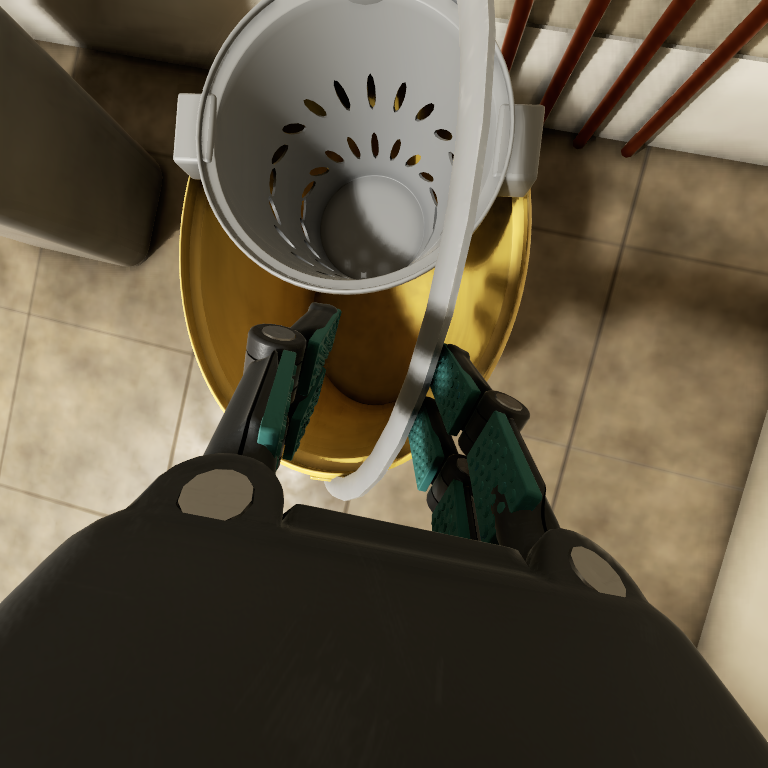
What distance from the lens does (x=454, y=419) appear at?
0.341 ft

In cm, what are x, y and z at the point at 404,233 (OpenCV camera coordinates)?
(2.3, -17.1, 33.0)

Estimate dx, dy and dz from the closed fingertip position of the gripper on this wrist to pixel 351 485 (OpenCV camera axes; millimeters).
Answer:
(-18, 65, 65)

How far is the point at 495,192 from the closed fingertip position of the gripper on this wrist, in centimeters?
16.4

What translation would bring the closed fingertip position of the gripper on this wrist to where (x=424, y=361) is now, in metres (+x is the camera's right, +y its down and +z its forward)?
(0.021, -0.013, 0.001)

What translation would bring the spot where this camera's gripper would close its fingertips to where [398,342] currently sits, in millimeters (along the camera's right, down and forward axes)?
(28, -72, 356)

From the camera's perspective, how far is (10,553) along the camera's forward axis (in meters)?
0.555

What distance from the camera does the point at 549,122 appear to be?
453 mm

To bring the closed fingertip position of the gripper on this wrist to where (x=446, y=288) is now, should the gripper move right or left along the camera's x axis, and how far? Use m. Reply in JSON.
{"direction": "right", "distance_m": 0.029}

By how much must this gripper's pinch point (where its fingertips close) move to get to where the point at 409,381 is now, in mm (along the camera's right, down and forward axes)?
(16, -4, 9)

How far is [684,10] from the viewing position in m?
0.287

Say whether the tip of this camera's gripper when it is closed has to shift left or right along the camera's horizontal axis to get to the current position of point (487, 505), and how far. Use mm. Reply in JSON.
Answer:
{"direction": "right", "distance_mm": 29}

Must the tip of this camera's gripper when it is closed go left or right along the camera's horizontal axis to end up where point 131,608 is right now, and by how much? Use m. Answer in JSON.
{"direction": "left", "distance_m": 0.017}

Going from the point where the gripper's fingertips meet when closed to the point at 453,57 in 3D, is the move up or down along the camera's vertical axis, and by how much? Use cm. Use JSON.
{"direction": "up", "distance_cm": 23.9}

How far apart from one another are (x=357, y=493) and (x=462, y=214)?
0.163 meters

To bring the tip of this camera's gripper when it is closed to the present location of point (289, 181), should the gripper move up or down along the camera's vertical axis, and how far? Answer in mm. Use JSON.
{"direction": "up", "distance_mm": 200}

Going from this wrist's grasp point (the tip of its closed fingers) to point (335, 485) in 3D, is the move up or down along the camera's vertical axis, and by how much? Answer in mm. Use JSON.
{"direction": "down", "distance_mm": 76}

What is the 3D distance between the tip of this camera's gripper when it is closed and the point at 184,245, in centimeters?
22.8
